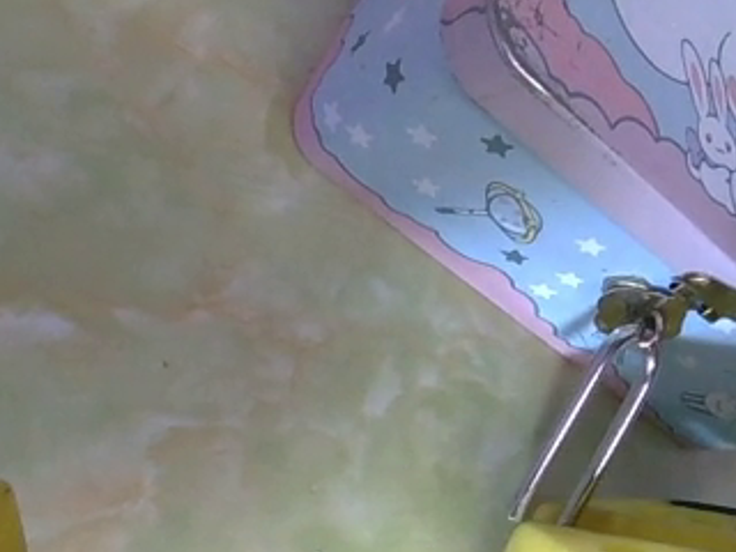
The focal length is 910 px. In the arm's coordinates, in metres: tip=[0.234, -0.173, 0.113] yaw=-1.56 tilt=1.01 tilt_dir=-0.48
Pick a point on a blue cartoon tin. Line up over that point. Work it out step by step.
Blue cartoon tin: at (732, 97)
Going straight down, the gripper lands at: (84, 478)
Error right in the picture: about 0.106 m
Error up in the picture: about 0.081 m
Picture right, in the arm's axes = (cos(yaw), sin(yaw)) = (cos(-1.56), sin(-1.56)) = (0.011, -1.000)
Picture up, in the arm's axes = (-sin(yaw), cos(yaw)) = (1.000, 0.011)
Move = error right * picture right + error up * picture up = 0.106 * (0.011, -1.000) + 0.081 * (1.000, 0.011) = (0.082, -0.105) m
Target = tip + move = (0.234, -0.173) + (0.082, -0.105) = (0.316, -0.278) m
Length of the move = sqrt(0.082^2 + (-0.105)^2) = 0.133 m
Lined up before the move (within 0.02 m)? 0.133 >= 0.02, so no
